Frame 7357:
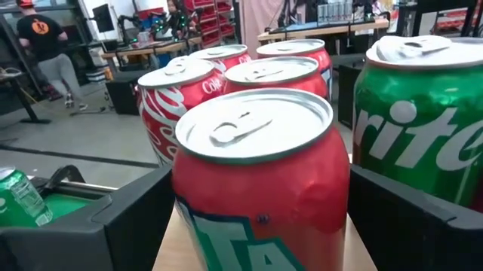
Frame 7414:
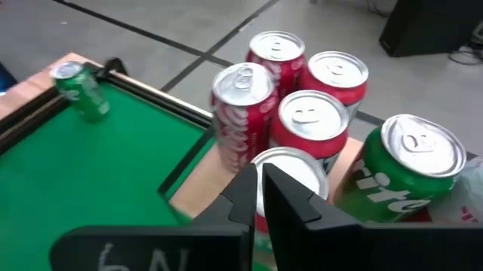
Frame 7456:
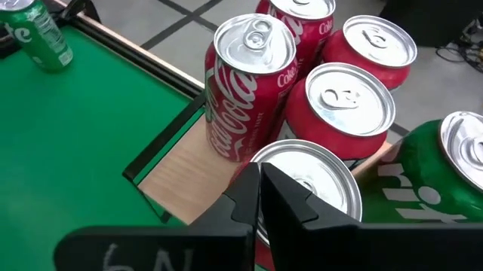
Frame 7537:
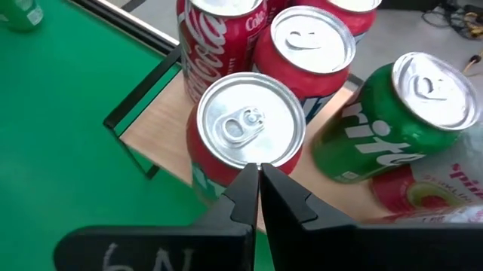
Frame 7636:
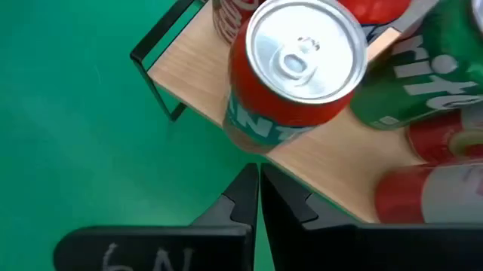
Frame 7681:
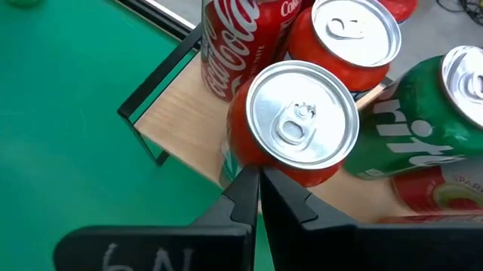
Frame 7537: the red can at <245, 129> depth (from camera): 0.116 meters.
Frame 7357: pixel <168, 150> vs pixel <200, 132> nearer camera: Pixel <200, 132>.
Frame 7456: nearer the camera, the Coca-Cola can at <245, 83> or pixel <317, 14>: The Coca-Cola can at <245, 83>.
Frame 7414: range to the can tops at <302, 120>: 0.193 meters.
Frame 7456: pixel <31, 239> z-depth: 0.314 meters.
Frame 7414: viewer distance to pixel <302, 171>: 0.165 meters.
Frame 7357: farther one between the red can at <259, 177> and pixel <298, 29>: Pixel <298, 29>.
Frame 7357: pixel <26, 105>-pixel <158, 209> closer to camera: Pixel <158, 209>.
